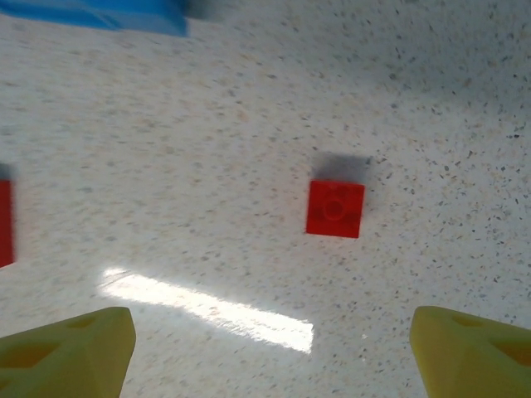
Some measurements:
Operator: To push the small square red lego at (334, 202) toward the long red lego at (6, 186), should I put my hand on the left or right side of the small square red lego at (334, 202), as seen from the camera?
Robot: right
Operator: If something is placed just right of the long red lego at (6, 186) in the picture, is it on the side of the long red lego at (6, 186) that faces the small square red lego at (334, 202)?
Robot: yes
Operator: Suppose another picture is butted against this photo's right edge. Is the blue bin at (150, 16) nearer that shared border than the opposite edge?
Robot: no
